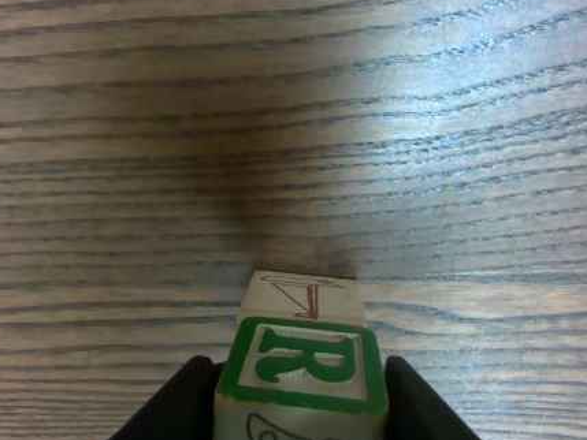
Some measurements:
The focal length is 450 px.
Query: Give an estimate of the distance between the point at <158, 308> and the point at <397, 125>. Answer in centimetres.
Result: Around 8.9 centimetres.
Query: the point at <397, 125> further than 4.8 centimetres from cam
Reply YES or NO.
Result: YES.
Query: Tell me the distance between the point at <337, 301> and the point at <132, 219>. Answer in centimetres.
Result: Around 6.5 centimetres.
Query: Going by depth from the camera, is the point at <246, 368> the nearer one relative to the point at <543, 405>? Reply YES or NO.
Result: YES.
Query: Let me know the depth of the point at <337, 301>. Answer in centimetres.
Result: Around 11.4 centimetres.
